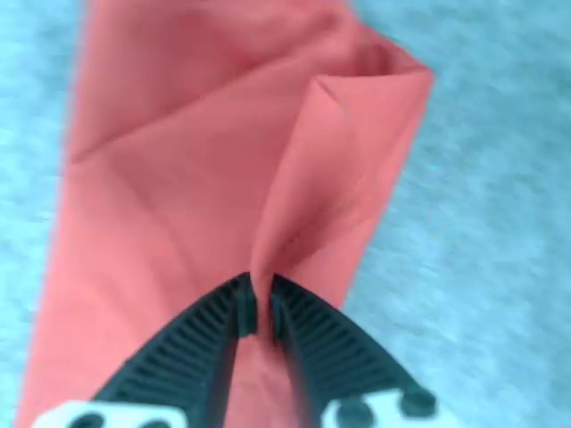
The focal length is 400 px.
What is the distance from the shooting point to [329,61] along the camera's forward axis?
0.500ft

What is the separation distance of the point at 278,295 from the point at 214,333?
2.4cm

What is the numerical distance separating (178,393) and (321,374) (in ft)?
0.10

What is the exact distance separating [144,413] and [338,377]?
39 mm

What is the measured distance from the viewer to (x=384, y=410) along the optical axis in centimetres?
7.5

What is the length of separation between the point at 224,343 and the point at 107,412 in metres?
0.03

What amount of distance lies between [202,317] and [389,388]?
0.05 meters

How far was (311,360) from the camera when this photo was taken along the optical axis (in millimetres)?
91

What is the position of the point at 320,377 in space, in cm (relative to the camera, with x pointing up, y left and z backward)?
(-3.5, -0.9, -8.6)

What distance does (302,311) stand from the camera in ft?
0.36

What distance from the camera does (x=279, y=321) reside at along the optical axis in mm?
114

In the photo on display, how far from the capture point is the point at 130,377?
0.08 metres

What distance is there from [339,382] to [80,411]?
49mm

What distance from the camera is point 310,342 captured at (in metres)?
0.10

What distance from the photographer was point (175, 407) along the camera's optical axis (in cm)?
7.8

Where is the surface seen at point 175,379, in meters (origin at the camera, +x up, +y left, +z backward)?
(-0.035, 0.021, -0.085)

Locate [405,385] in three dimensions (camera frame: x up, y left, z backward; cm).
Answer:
(-3.5, -2.6, -8.2)

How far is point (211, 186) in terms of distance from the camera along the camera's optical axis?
156 mm
